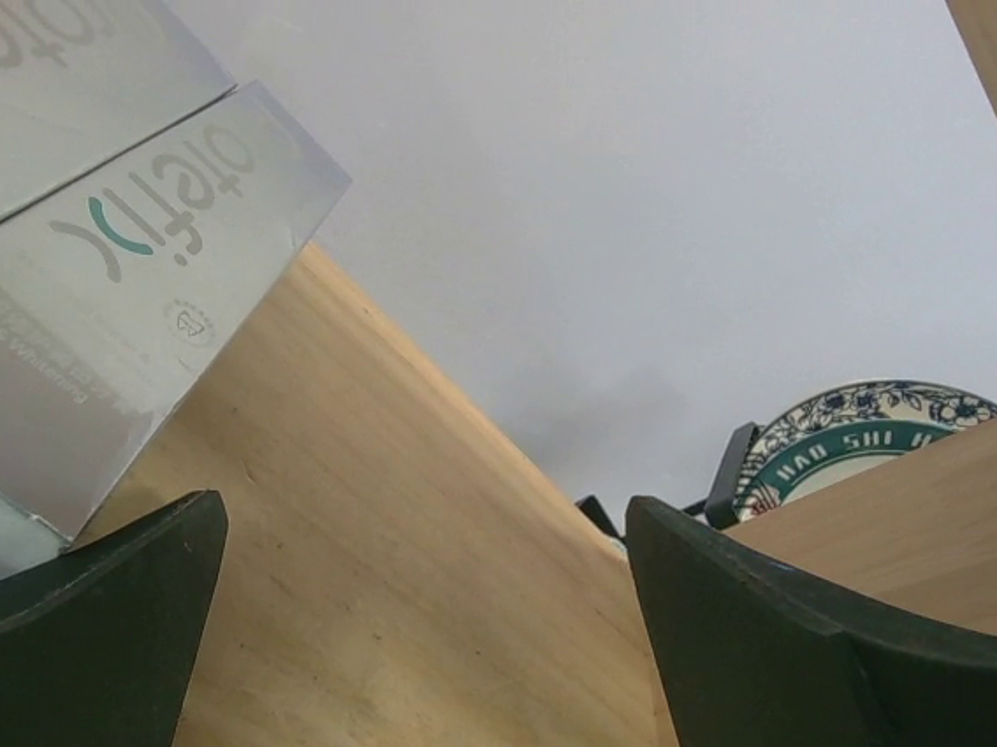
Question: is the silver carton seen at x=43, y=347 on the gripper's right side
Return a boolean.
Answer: false

